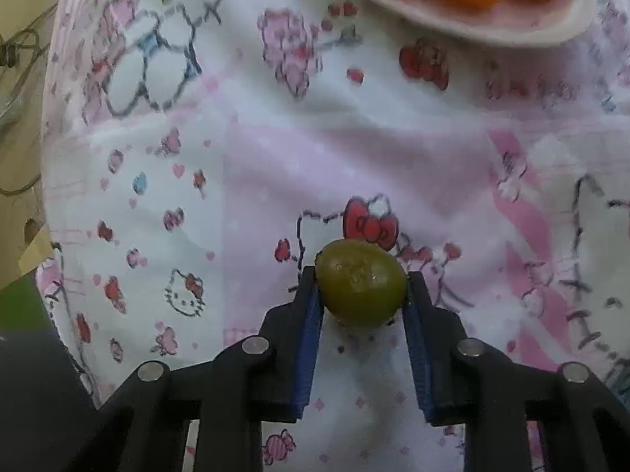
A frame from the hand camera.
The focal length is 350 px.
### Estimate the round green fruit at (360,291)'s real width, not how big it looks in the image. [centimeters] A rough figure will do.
3 centimeters, roughly.

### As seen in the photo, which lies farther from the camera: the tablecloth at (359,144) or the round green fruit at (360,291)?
My answer is the tablecloth.

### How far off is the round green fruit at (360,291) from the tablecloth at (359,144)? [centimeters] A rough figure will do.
That's roughly 7 centimeters.

